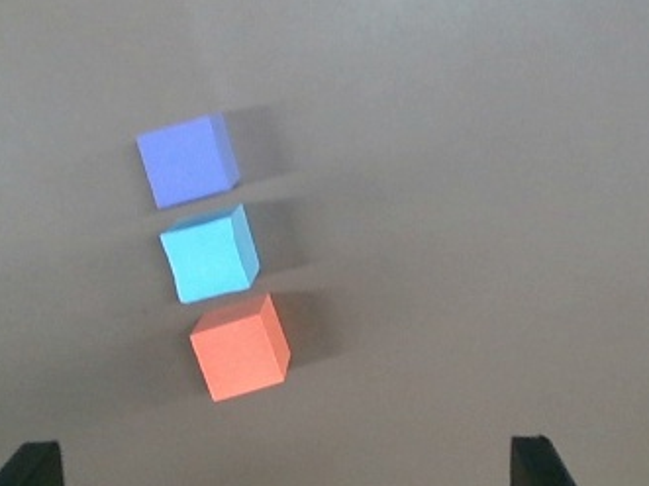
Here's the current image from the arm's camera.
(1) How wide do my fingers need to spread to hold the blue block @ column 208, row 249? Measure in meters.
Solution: around 0.070 m
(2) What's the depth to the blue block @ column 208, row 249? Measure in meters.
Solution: around 0.604 m
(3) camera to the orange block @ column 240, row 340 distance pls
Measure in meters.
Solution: around 0.617 m
